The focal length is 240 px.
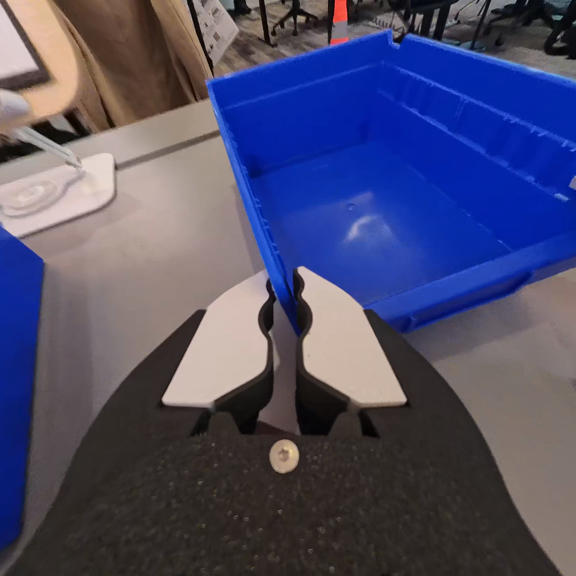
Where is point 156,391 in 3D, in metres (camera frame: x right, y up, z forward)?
(-0.035, -0.028, 0.065)

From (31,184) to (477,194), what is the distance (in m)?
0.593

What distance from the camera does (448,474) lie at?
50 millimetres

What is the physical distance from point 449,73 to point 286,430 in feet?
1.052

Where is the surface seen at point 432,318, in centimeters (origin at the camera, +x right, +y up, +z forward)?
(8.8, -1.8, 14.7)

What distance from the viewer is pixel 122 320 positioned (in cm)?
22.4

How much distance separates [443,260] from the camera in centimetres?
20.8

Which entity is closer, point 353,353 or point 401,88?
point 353,353

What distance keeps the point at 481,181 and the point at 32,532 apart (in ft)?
1.335

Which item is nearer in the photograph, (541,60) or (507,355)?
(507,355)

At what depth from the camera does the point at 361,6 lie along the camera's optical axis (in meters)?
3.574

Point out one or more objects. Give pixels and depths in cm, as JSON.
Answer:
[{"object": "empty blue plastic bin", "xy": [311, 124], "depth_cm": 30.1}, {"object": "grey table", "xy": [140, 280], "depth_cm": 24.9}]

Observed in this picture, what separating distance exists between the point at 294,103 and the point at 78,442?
14.73 inches

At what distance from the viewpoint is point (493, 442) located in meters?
0.142

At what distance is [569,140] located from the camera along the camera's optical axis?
153mm

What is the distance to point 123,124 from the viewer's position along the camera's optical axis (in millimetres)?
1033

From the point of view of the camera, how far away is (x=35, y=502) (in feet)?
0.506

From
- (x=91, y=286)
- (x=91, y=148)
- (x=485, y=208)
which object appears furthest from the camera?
(x=91, y=148)
